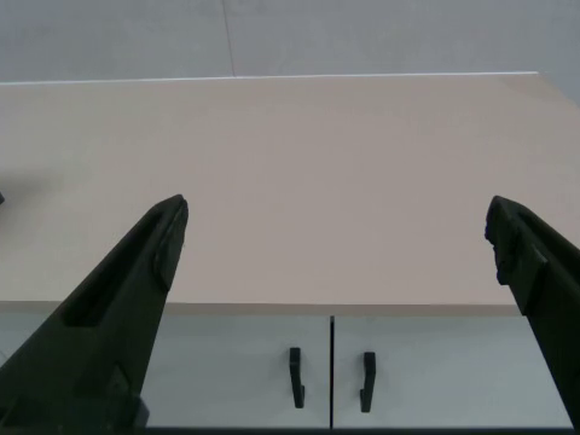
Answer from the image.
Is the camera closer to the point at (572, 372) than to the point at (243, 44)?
yes

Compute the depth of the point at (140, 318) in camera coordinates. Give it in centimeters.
By my estimate, the point at (140, 318) is 8.9 cm from the camera.

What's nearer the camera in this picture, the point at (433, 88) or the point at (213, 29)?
Of the point at (433, 88) and the point at (213, 29), the camera is closer to the point at (433, 88).

